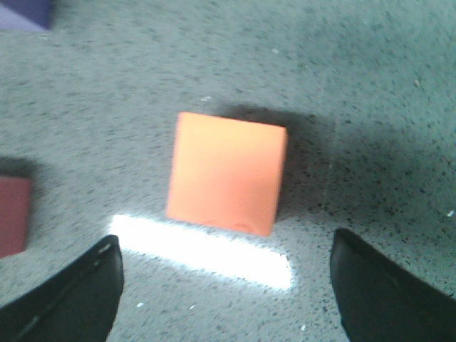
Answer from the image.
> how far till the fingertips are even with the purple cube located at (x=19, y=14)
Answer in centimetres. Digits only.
16.8
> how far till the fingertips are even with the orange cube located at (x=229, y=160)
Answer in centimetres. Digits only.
7.9
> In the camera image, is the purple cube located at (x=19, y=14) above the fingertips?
yes
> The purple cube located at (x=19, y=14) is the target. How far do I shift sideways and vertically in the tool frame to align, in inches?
5.8 left; 3.2 up
